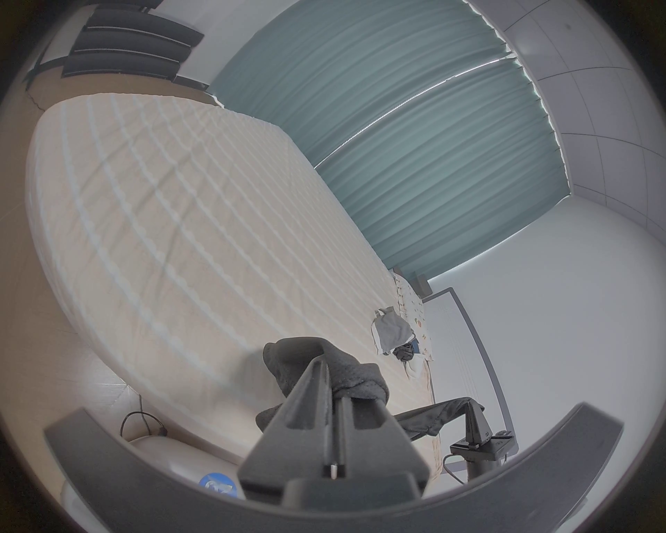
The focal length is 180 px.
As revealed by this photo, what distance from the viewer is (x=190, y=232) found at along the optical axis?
0.286 meters

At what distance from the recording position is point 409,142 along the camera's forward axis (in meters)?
1.325

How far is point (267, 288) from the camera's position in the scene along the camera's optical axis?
1.278 ft

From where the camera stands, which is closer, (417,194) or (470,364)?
(470,364)

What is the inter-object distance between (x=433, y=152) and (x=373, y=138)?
553 millimetres

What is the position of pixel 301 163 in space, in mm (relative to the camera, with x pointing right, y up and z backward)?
(-204, 686, -1090)

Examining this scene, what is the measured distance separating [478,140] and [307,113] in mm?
1597

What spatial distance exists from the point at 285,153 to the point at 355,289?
33.78 inches

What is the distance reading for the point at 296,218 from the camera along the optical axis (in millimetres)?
652

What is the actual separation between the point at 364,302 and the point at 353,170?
1.296 m

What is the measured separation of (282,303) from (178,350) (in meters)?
0.241

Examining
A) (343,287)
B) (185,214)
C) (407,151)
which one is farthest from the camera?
(407,151)

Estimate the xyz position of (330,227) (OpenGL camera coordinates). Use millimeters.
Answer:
(-10, 204, -920)

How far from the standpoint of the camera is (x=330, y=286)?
0.624 m

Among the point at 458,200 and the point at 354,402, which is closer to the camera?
the point at 354,402

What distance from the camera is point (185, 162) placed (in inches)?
12.66

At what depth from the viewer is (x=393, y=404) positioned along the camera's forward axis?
22.58 inches

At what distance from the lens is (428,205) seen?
61.62 inches

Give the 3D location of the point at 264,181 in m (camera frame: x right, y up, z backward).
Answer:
(-0.245, 0.308, -0.592)

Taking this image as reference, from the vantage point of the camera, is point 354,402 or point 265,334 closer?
point 354,402

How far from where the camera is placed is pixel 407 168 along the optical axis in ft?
4.724

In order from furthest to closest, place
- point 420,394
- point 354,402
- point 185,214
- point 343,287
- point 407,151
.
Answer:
point 407,151 → point 420,394 → point 343,287 → point 185,214 → point 354,402

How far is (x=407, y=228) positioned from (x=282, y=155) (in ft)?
4.445
